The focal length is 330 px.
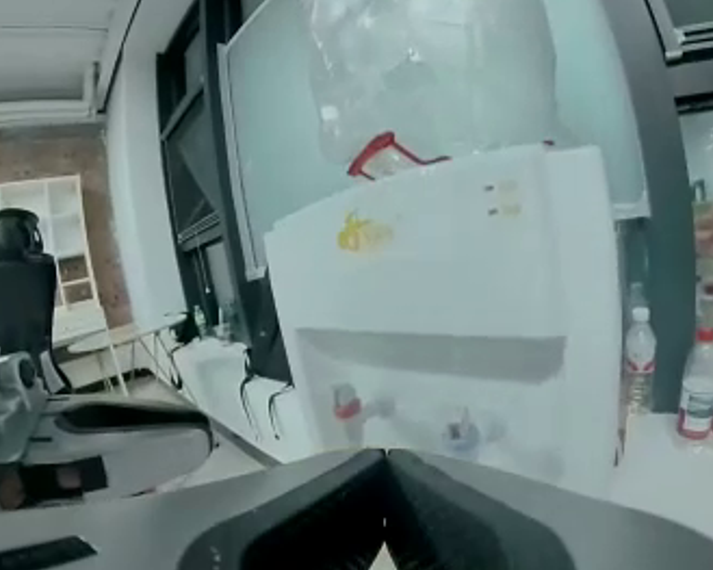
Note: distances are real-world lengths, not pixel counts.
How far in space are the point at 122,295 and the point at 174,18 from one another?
2.318 metres

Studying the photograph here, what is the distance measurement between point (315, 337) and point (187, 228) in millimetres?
2132

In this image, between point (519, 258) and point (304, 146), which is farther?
point (304, 146)

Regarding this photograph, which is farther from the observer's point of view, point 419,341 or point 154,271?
point 154,271

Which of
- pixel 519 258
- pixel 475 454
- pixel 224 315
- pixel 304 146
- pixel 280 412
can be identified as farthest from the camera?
pixel 224 315

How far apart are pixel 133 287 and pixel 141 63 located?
174.9cm

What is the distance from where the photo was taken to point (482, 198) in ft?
0.556

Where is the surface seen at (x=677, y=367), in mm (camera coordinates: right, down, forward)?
(649, 168, 479)

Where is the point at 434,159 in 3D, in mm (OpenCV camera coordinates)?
(64, -106, 260)

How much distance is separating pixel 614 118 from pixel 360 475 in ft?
2.645

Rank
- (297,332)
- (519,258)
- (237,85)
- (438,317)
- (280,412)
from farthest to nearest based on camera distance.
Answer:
(237,85) > (280,412) > (297,332) > (438,317) > (519,258)

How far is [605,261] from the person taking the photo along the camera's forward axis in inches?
5.36

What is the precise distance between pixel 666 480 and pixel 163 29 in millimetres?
3232

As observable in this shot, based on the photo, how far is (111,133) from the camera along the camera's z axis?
7.861 feet

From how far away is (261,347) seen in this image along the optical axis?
1.246 m

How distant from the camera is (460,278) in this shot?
0.188 meters

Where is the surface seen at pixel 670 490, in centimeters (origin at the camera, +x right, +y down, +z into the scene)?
(50.0, 33.7, 33.6)

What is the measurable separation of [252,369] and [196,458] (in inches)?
46.63

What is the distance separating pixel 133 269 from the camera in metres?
2.303

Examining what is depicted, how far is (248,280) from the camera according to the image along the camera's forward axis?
1.656 metres

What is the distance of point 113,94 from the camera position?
2.264 m

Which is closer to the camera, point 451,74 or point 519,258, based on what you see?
point 519,258

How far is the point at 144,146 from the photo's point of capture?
2.074 meters
